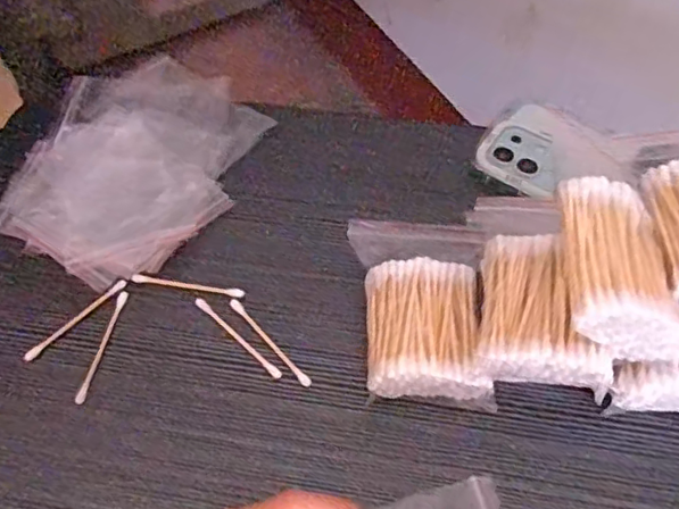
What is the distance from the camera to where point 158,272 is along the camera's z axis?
39.5cm

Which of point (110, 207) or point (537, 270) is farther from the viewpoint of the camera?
point (110, 207)

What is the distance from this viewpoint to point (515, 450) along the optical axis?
34.0 centimetres

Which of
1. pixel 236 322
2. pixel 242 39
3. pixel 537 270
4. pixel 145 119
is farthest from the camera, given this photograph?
pixel 242 39

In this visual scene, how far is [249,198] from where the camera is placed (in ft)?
1.405

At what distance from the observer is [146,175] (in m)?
0.423

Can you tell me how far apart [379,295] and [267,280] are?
7.8 cm

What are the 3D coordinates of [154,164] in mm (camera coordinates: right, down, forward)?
(-123, -60, 429)

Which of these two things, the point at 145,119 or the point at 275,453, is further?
the point at 145,119

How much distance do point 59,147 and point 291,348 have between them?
215mm

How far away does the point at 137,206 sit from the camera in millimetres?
409

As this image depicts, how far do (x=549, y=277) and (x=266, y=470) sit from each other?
0.578ft

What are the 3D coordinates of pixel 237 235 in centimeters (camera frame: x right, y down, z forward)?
(-6.5, -1.2, 41.4)

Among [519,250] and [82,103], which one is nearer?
[519,250]

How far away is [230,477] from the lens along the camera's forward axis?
1.116 ft

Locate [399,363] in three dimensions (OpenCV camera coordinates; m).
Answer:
(0.030, 0.055, 0.331)

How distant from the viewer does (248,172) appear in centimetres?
43.7

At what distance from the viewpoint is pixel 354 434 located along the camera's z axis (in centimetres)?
34.7

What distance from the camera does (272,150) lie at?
0.448 metres

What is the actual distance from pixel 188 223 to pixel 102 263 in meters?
0.057

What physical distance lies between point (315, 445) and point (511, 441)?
0.102 meters

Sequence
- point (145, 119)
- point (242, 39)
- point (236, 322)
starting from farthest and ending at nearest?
point (242, 39)
point (145, 119)
point (236, 322)

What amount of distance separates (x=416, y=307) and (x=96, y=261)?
0.194 metres
